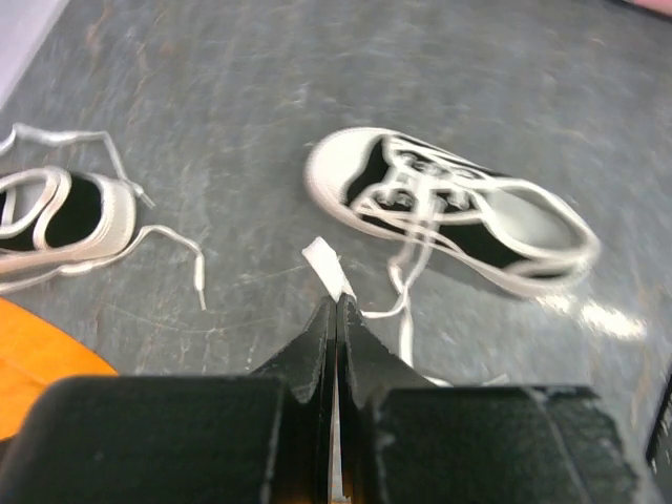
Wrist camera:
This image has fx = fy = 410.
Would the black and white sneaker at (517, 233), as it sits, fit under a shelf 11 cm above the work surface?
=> yes
